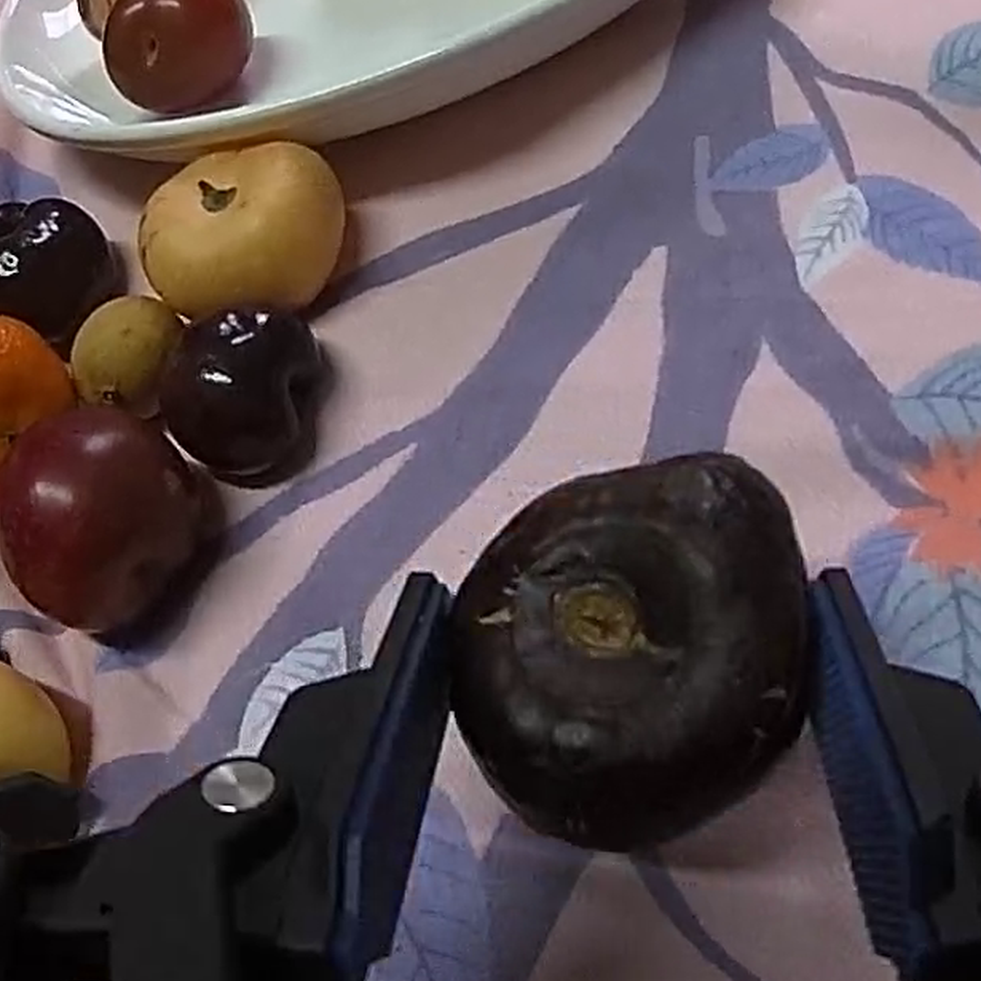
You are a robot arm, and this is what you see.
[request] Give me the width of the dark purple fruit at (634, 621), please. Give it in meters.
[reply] Best guess: 0.041 meters.
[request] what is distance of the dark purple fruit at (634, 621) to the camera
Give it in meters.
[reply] Somewhere near 0.107 meters.
